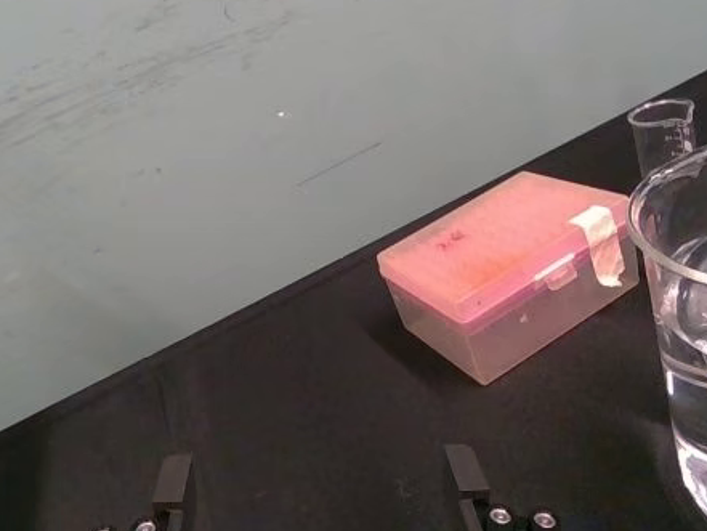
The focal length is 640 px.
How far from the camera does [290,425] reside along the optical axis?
1.093 feet

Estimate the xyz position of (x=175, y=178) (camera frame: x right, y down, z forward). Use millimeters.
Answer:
(-185, -90, 646)

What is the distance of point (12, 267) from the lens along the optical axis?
611 mm

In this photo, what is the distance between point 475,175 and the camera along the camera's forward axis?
0.802 m

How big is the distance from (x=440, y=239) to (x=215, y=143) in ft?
1.276

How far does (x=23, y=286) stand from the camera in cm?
62.4

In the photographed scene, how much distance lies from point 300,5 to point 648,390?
501 mm

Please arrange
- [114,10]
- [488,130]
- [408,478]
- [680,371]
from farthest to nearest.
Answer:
[488,130] → [114,10] → [408,478] → [680,371]

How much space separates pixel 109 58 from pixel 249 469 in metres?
0.426

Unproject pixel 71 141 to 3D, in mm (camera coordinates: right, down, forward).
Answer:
(-271, -118, 584)

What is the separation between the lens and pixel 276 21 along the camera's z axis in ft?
2.050

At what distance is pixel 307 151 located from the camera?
27.39 inches

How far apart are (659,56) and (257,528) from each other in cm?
81.2

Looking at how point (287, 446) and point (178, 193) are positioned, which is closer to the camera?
point (287, 446)

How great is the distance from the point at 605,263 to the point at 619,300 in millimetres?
26

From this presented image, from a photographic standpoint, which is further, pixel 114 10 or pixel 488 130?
pixel 488 130

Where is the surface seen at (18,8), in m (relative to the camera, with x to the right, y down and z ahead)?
(-0.293, -0.224, 0.519)

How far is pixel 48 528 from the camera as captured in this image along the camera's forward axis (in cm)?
33.2

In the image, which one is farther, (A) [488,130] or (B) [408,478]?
(A) [488,130]

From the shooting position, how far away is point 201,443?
34.6 centimetres

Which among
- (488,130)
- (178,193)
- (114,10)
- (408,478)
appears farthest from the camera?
(488,130)

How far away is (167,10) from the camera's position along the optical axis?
0.576 metres

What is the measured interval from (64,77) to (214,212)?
0.668ft
